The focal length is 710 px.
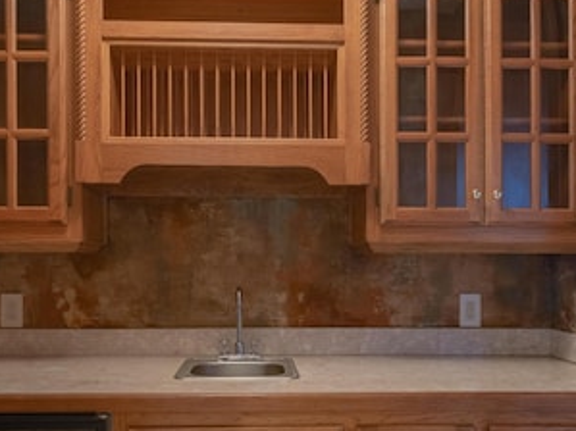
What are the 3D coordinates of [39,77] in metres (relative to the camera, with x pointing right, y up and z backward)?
(-0.76, 0.42, -2.15)

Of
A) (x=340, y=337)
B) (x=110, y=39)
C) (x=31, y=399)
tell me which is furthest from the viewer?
(x=340, y=337)

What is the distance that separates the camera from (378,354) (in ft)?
8.17

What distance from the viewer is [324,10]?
250cm

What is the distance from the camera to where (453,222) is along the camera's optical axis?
2.24 meters

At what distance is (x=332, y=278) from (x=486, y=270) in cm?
56

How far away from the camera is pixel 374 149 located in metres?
2.21

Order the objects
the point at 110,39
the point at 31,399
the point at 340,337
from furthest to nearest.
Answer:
the point at 340,337 > the point at 110,39 > the point at 31,399

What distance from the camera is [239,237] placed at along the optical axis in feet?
8.27

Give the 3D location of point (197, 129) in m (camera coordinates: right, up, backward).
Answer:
(-0.31, 0.28, -2.39)

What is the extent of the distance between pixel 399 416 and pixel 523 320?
1.00m

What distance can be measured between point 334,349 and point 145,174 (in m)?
0.90

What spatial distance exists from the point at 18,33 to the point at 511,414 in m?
1.78

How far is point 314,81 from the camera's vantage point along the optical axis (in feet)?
7.75

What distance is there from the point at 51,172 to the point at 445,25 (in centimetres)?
130

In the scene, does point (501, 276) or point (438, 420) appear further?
point (501, 276)

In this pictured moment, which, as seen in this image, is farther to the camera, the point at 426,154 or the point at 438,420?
the point at 426,154

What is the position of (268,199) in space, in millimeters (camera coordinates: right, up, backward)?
(-72, 54, -2530)

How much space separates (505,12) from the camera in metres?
2.33

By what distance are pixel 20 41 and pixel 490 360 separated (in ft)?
6.02

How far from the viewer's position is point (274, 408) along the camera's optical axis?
1752 millimetres

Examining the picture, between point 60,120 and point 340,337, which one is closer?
point 60,120

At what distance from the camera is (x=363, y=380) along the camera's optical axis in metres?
1.96
